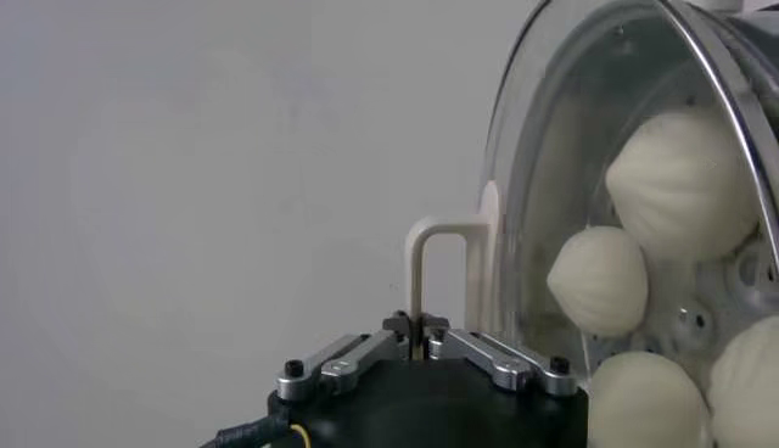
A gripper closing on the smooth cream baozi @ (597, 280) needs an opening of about 6 centimetres.
